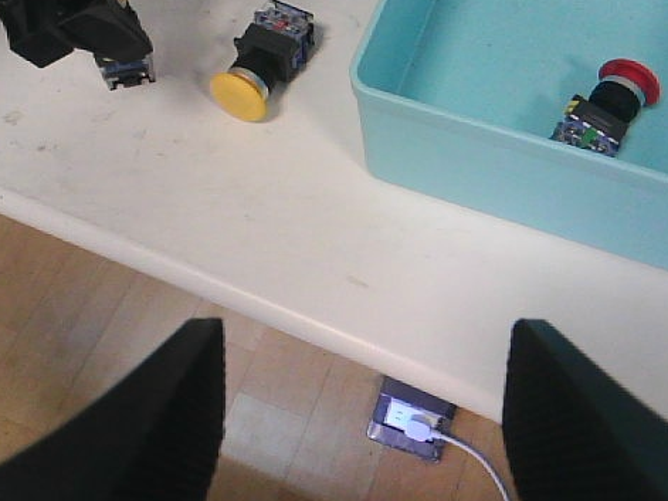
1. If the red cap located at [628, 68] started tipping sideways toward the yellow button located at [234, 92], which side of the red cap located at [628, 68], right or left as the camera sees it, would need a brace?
left
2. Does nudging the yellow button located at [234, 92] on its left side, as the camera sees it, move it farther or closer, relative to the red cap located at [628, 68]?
closer
